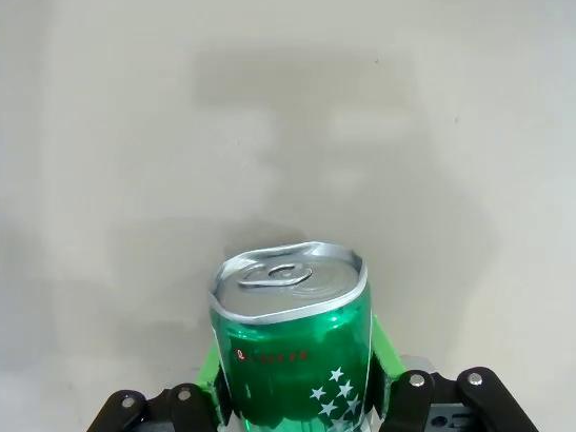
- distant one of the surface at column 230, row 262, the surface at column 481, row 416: the surface at column 230, row 262
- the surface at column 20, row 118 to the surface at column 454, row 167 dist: 17.3 cm
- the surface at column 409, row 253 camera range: 14.6 cm
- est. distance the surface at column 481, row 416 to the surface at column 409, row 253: 7.5 cm
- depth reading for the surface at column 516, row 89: 13.1 cm
